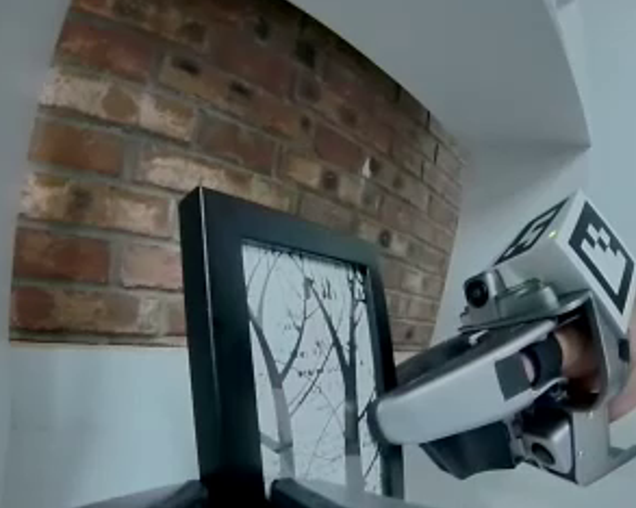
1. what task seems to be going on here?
handling a framed picture
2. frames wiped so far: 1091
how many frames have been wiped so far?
1091 frames
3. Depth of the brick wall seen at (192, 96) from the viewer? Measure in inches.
14.7 in
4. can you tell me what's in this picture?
a black-framed picture of bare trees stands in front of a brick wall with white surfaces around it, while a silver hand-held gripper with a black and white marker cube reaches in from the right.
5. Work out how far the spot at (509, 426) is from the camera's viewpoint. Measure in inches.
6.9 in
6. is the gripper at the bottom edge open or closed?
it looks open, with a gap between its two dark fingertips.
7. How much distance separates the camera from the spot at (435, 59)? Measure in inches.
17.9 in
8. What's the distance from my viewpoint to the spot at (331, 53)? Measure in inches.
20.8 in
